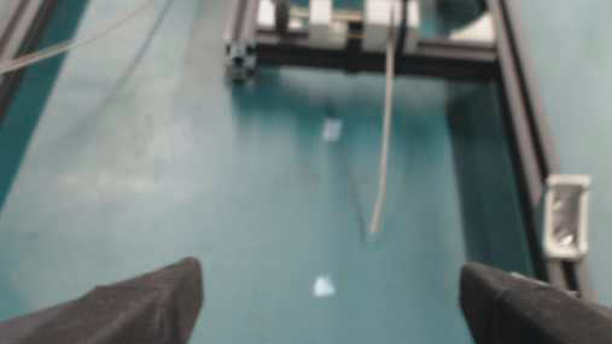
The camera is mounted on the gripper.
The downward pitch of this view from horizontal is 42 deg.
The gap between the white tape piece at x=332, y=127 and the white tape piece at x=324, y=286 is 108 millimetres.
